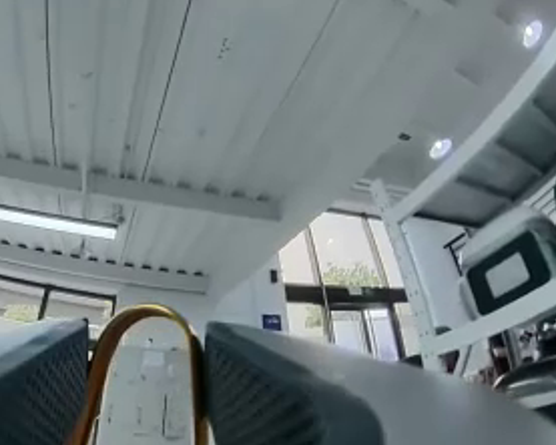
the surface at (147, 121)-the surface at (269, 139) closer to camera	surface at (147, 121)
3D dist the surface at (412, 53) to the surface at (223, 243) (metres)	2.33
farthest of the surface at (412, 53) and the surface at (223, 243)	surface at (223, 243)
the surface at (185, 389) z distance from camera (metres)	2.82
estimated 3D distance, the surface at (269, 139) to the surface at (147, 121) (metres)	0.82
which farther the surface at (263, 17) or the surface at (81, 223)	surface at (81, 223)
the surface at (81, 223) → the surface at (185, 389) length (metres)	2.00
